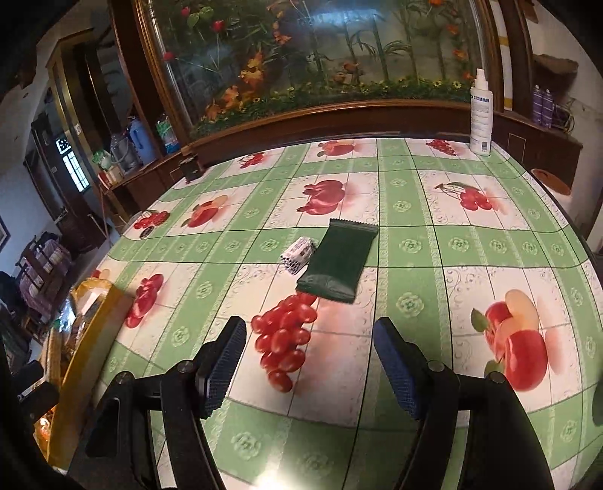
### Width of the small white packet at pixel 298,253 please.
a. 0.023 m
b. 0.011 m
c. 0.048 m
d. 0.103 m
a. 0.023 m

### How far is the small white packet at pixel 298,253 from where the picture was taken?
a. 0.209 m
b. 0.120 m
a. 0.209 m

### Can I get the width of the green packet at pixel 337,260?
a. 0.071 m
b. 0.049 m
b. 0.049 m

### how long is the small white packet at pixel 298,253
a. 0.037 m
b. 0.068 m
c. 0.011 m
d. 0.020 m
a. 0.037 m

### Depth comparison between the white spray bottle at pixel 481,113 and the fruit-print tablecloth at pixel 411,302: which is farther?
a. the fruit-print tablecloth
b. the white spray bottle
b. the white spray bottle

